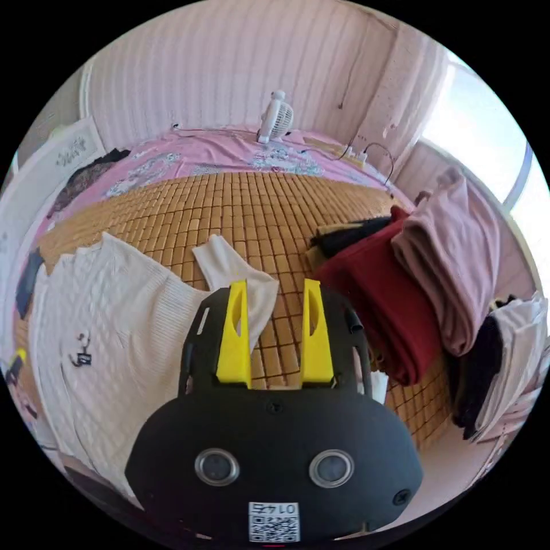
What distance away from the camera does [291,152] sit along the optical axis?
0.598 metres

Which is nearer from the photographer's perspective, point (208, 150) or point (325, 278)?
point (325, 278)

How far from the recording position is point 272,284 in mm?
242

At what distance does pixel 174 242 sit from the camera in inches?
10.32

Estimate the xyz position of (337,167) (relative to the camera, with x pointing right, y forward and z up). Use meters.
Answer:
(0.266, 0.579, 0.498)

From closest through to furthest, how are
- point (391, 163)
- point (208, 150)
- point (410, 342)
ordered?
point (410, 342)
point (208, 150)
point (391, 163)

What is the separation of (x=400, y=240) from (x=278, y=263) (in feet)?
0.607

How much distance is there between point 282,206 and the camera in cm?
35.3

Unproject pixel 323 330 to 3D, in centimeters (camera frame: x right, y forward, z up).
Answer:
(2.3, 7.6, -2.5)

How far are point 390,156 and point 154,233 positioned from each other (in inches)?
59.84

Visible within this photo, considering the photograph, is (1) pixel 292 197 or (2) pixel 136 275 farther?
(1) pixel 292 197

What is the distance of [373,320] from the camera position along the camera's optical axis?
0.185 m

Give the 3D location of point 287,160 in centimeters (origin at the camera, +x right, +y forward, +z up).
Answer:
(4.1, 53.3, 47.5)

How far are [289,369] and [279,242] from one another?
21.3 cm

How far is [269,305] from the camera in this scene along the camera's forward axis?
22.3 cm

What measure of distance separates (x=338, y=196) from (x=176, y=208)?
446 mm

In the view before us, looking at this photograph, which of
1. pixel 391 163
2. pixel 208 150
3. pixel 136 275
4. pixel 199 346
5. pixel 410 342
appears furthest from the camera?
pixel 391 163

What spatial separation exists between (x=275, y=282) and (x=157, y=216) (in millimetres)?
312

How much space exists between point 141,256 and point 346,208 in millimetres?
501

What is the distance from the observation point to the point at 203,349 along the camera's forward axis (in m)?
0.067

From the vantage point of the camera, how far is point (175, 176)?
395 millimetres

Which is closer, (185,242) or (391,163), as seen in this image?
(185,242)

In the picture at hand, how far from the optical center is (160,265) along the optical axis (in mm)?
231
